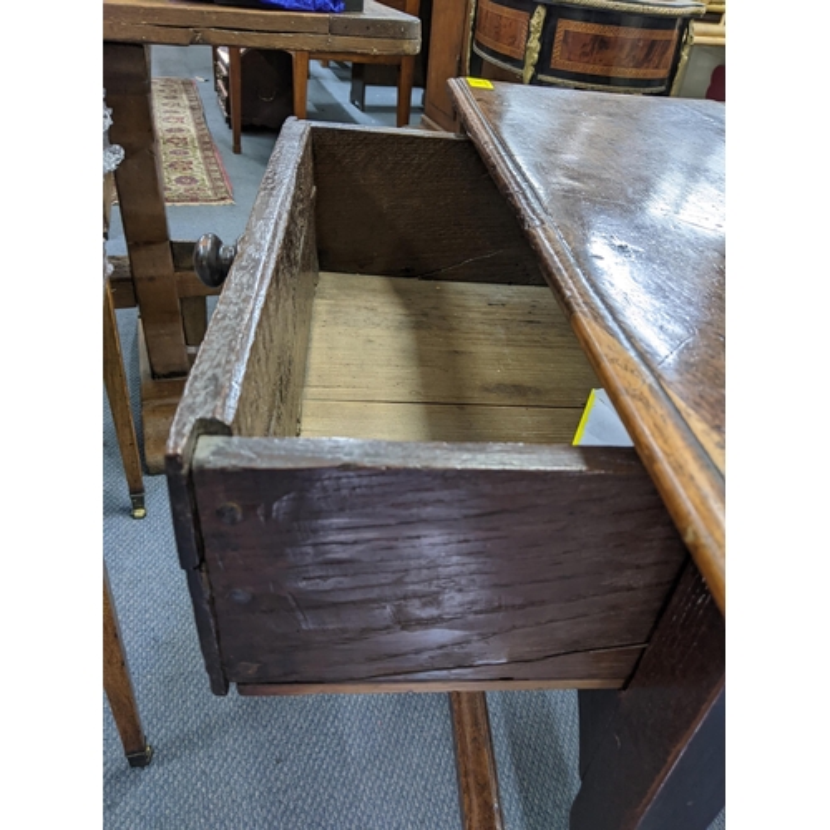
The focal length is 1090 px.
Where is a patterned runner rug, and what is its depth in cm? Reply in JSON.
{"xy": [188, 146], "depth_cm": 391.4}
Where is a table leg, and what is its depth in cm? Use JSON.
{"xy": [143, 206], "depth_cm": 182.6}
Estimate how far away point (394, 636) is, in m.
0.977
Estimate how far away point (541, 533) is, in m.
0.907
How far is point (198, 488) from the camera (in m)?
0.855
